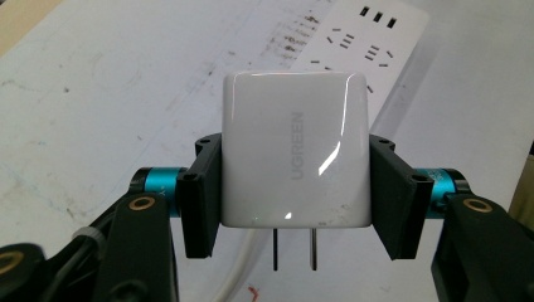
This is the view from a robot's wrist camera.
width (the small white plug adapter at (295, 128)) (cm) = 4.1
